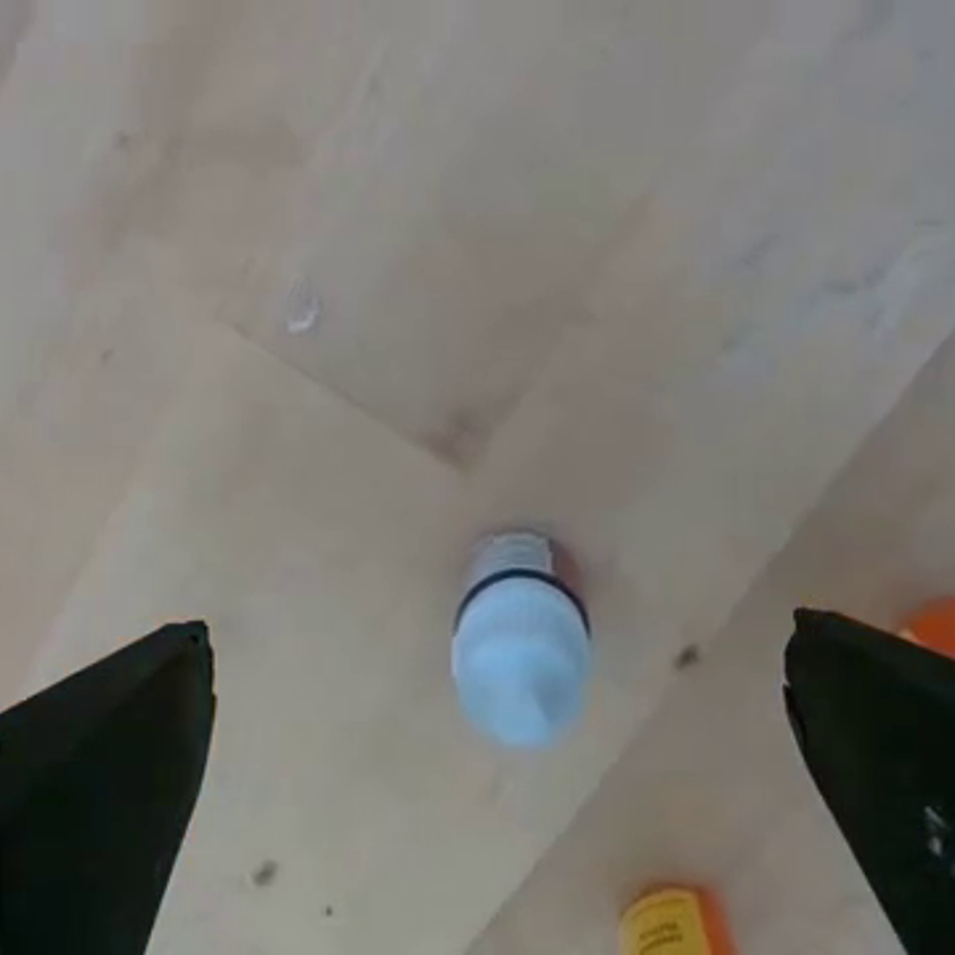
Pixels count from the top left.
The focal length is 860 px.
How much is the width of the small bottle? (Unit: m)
0.017 m
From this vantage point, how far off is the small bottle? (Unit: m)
0.102 m
